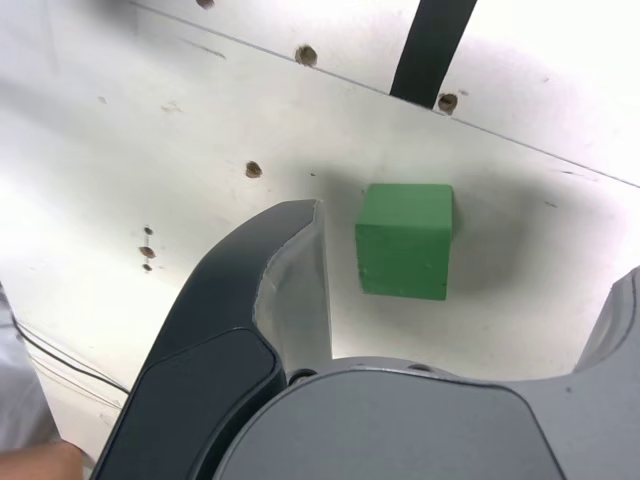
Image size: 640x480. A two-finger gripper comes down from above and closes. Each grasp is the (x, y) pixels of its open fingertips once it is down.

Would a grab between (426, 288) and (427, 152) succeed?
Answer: Yes

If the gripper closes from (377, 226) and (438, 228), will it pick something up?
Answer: No

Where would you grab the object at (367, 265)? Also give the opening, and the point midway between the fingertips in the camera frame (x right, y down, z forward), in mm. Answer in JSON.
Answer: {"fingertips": [[346, 224], [474, 230]], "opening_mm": 62, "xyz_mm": [45, -6, 194]}

